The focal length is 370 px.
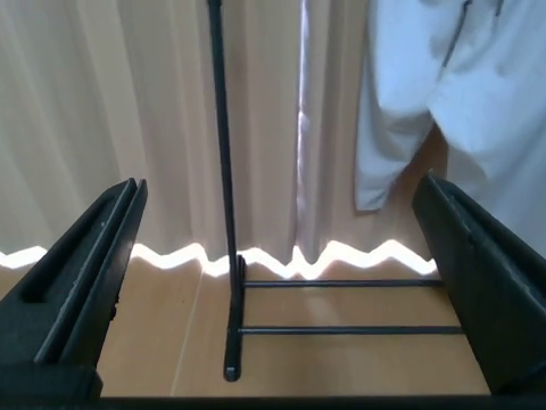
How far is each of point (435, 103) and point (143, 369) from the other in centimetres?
85.7

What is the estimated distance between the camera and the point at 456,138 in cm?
62.1

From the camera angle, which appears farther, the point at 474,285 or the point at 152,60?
the point at 152,60

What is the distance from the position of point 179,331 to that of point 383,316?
0.544 metres

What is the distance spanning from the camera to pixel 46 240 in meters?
1.175

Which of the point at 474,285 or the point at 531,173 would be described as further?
the point at 531,173

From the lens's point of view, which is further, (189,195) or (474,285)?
(189,195)

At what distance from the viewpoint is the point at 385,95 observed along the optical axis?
2.425 ft

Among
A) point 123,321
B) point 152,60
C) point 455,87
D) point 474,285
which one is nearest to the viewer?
point 474,285

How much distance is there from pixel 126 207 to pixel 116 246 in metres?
0.028

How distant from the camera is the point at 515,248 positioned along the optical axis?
0.140m

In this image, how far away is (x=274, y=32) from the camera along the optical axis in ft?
2.626

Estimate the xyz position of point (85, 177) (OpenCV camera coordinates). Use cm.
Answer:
(-52.7, -7.8, 100.7)

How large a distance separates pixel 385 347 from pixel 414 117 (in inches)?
22.18

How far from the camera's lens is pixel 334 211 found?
1088 mm

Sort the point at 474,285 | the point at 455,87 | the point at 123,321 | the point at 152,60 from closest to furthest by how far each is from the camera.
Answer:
the point at 474,285, the point at 455,87, the point at 152,60, the point at 123,321

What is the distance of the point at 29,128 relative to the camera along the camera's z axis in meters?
0.927

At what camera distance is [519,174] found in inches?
24.69

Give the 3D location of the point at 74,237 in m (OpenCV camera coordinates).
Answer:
(-0.082, 0.013, 0.148)

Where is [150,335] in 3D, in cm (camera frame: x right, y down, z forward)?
(-32.7, 34.5, 96.2)

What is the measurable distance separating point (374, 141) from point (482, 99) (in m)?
0.292

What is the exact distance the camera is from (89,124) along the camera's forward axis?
931mm

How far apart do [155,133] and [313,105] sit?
1.310 feet
